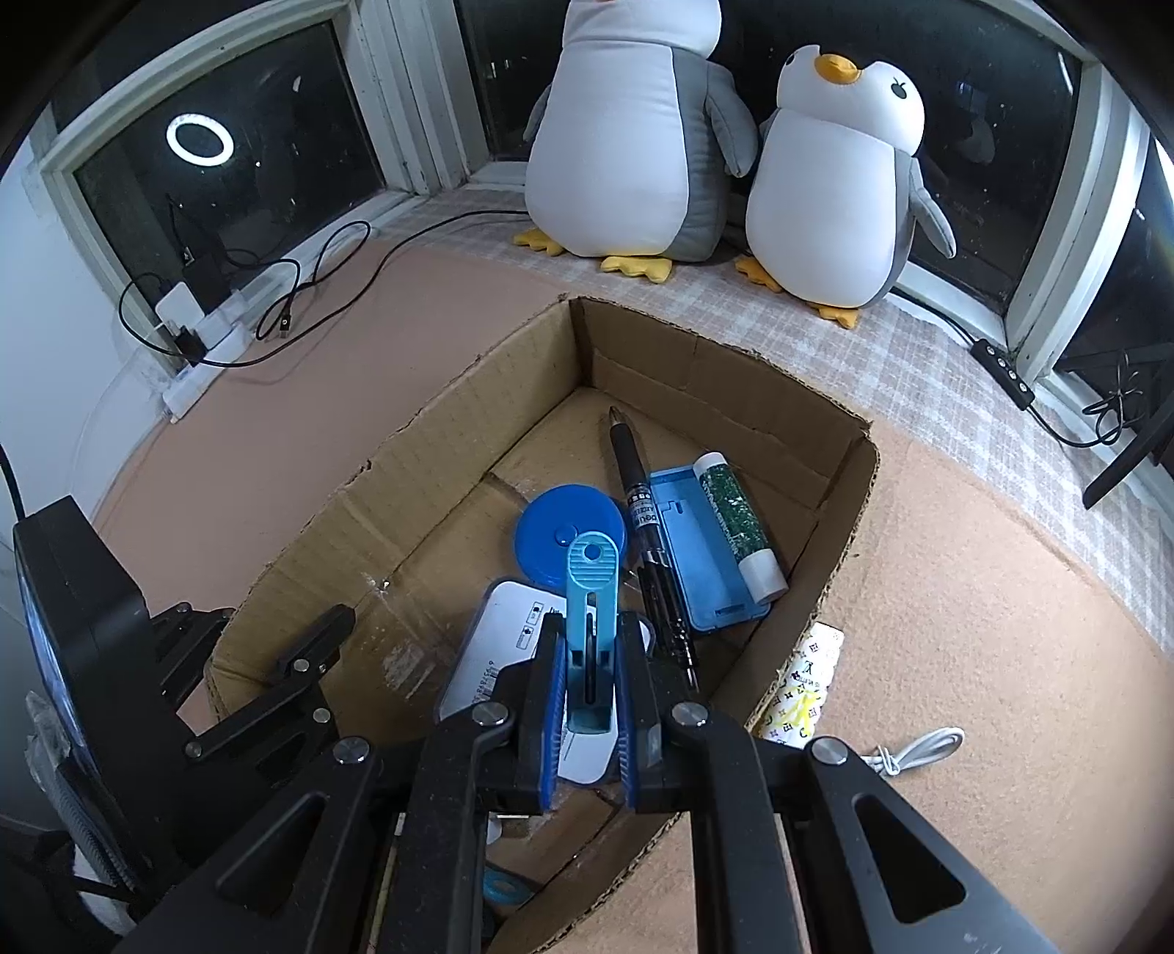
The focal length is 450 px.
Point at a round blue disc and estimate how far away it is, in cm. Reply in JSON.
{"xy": [564, 511], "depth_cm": 20.2}
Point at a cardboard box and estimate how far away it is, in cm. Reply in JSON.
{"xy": [409, 544], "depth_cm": 21.7}
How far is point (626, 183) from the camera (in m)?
0.267
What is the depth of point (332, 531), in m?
0.175
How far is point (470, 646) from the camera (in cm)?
16.6
